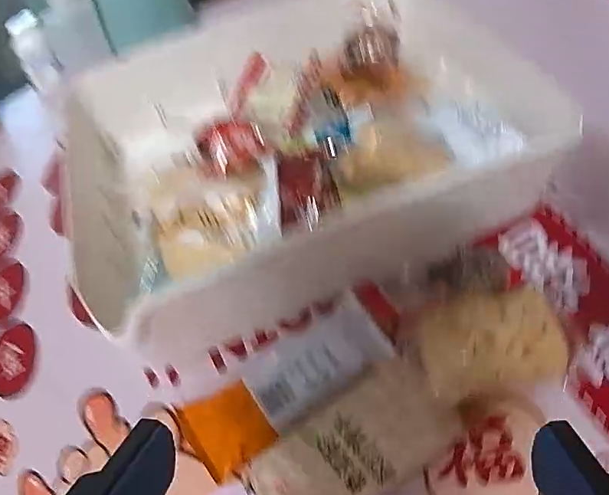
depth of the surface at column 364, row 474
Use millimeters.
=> Roughly 220 mm
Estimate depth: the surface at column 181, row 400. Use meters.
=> Roughly 0.270 m
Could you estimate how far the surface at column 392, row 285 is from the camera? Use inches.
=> Roughly 11.3 in
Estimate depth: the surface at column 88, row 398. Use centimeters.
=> Roughly 27.7 cm
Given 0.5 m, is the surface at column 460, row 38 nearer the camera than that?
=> Yep
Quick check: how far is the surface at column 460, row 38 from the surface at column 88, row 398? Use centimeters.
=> Roughly 38.0 cm
